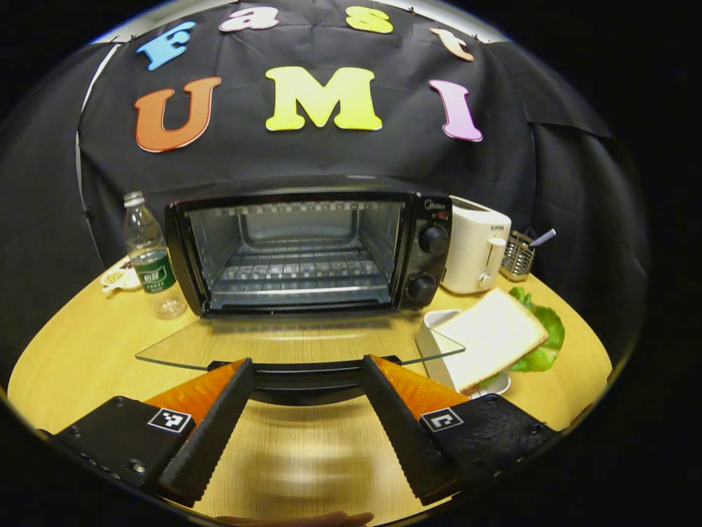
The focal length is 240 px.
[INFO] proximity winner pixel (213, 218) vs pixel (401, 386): pixel (401, 386)
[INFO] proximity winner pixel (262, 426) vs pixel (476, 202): pixel (262, 426)
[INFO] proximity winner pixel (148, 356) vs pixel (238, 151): pixel (148, 356)
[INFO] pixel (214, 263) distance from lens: 0.278 m
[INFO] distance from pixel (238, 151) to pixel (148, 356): 0.567 m
